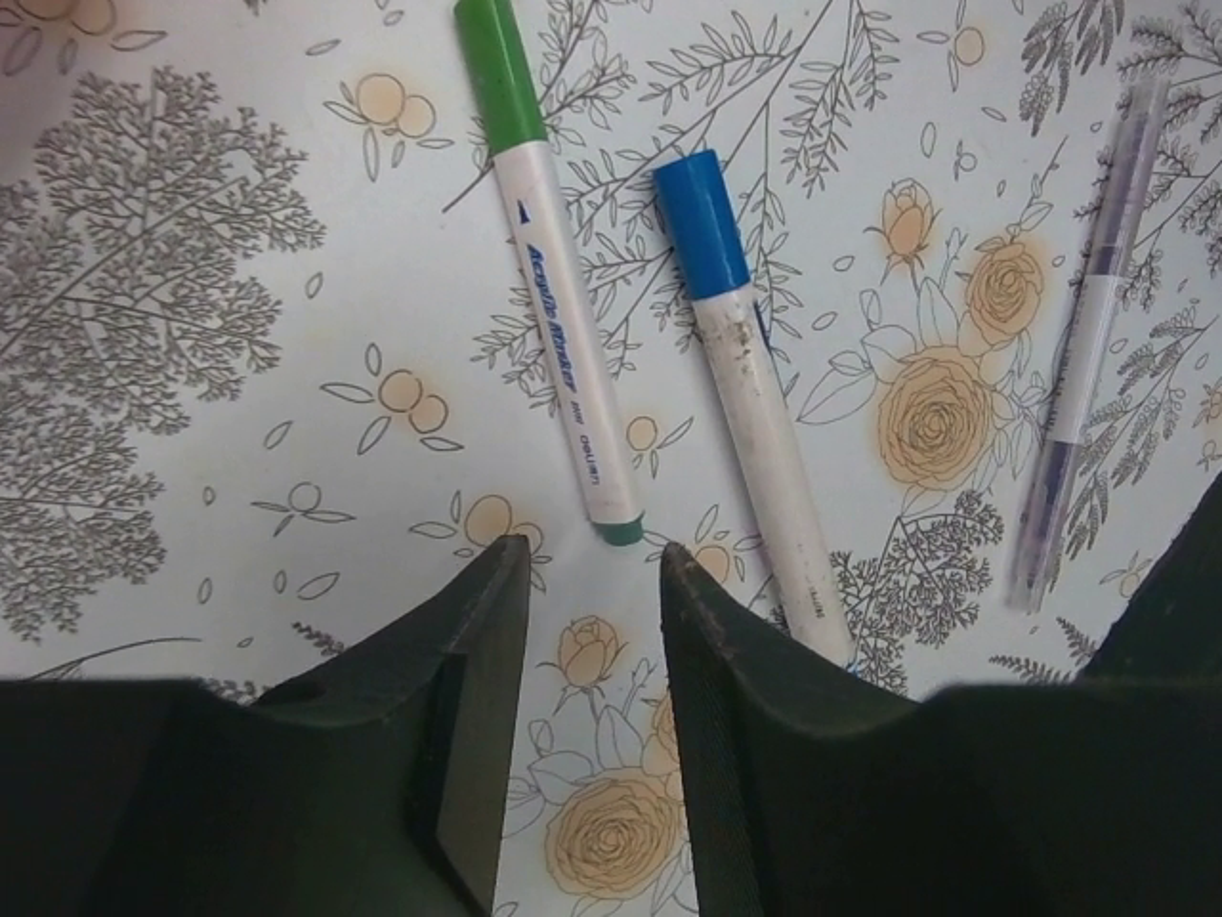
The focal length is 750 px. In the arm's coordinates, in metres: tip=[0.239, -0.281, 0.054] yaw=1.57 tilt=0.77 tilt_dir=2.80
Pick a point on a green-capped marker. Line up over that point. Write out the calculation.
Green-capped marker: at (489, 37)
Going straight down, the gripper lands at: (546, 517)
Offset right in the image ≈ -0.014 m
Offset up in the image ≈ 0.103 m
Image right, in the arm's axes = (cos(yaw), sin(yaw)) = (cos(1.57), sin(1.57)) = (0.001, 1.000)
Image up, in the arm's axes = (-sin(yaw), cos(yaw)) = (-1.000, 0.001)
Move = offset right · image right + offset up · image up = -0.014 · (0.001, 1.000) + 0.103 · (-1.000, 0.001) = (-0.103, -0.014) m
Target = tip + move = (0.239, -0.281) + (-0.103, -0.014) = (0.136, -0.295) m
Length of the move = √((-0.103)² + (-0.014)²) = 0.104 m
Lined up to begin with (within 0.02 m)? 0.104 ≥ 0.02, so no
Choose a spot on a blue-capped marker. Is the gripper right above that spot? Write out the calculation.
Blue-capped marker: at (694, 195)
Going straight down, the gripper lands at: (546, 517)
Offset right in the image ≈ 0.030 m
Offset up in the image ≈ 0.074 m
Image right, in the arm's axes = (cos(yaw), sin(yaw)) = (cos(1.57), sin(1.57)) = (0.001, 1.000)
Image up, in the arm's axes = (-sin(yaw), cos(yaw)) = (-1.000, 0.001)
Move = offset right · image right + offset up · image up = 0.030 · (0.001, 1.000) + 0.074 · (-1.000, 0.001) = (-0.074, 0.030) m
Target = tip + move = (0.239, -0.281) + (-0.074, 0.030) = (0.165, -0.251) m
Length of the move = √((-0.074)² + 0.030²) = 0.080 m
Lined up (within 0.02 m)? 0.080 ≥ 0.02, so no
